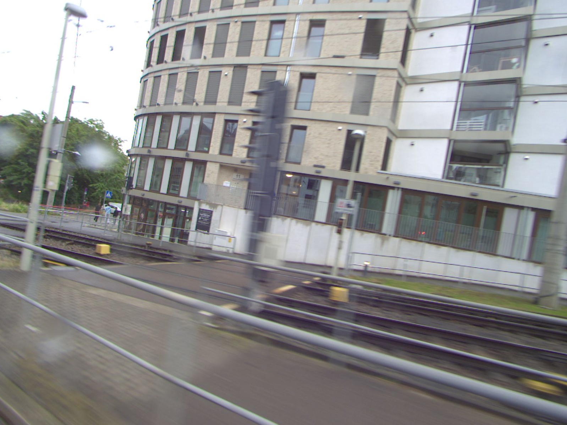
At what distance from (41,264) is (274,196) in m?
7.02

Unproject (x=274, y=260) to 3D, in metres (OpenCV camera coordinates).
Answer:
(-0.12, 0.64, 4.83)

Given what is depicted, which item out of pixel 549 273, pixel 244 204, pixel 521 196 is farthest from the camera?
pixel 244 204

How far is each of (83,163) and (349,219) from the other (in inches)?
1687

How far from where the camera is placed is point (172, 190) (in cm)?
2273

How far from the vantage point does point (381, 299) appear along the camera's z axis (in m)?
10.8

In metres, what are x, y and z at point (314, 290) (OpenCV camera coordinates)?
(0.87, 2.15, 9.94)

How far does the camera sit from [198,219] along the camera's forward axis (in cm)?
1919

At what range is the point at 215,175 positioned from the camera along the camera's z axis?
2097cm

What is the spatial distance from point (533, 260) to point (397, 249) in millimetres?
5215

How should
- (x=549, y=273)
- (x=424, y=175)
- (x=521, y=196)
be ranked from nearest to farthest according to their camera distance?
(x=549, y=273) → (x=521, y=196) → (x=424, y=175)

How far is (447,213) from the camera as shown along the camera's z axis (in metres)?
78.9

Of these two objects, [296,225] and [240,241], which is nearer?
[296,225]

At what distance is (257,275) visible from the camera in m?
4.87

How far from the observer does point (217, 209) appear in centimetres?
1858

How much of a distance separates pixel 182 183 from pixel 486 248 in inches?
659

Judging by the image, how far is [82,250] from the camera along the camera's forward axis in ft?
39.9

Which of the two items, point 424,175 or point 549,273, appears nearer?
point 549,273

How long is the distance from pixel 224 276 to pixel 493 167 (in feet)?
47.6

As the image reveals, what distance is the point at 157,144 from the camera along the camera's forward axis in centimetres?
2365

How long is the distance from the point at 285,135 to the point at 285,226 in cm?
1194

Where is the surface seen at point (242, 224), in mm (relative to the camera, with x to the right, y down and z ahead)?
(-2142, 585, 17894)

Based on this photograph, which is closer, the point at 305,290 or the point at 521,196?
the point at 305,290
